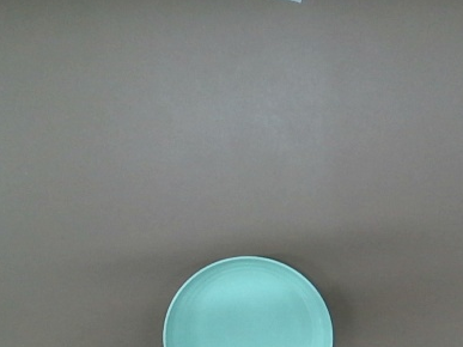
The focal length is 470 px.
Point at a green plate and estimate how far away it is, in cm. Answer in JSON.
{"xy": [248, 326], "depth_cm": 55.9}
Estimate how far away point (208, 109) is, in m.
0.537
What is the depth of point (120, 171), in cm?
54.4
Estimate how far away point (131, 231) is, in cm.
55.2
